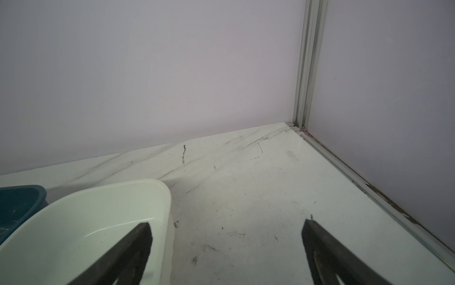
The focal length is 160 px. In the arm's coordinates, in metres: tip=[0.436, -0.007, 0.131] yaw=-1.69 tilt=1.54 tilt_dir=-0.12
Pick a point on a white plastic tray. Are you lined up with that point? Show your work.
White plastic tray: at (62, 239)
Spot straight below the gripper: below the picture
Offset right in the picture ≈ -0.211 m
Offset up in the picture ≈ 0.061 m
Picture right, in the arm's axes = (cos(yaw), sin(yaw)) = (cos(-1.69), sin(-1.69)) = (-0.119, -0.993)
Picture up, in the arm's axes = (-sin(yaw), cos(yaw)) = (0.993, -0.119)
Move = offset right × picture right + offset up × picture up = -0.211 × (-0.119, -0.993) + 0.061 × (0.993, -0.119) = (0.086, 0.202) m
Goal = tip + move = (0.436, -0.007) + (0.086, 0.202) = (0.522, 0.195) m
Length of the move = √(0.086² + 0.202²) = 0.220 m
Lined up (within 0.02 m)? 0.220 ≥ 0.02, so no
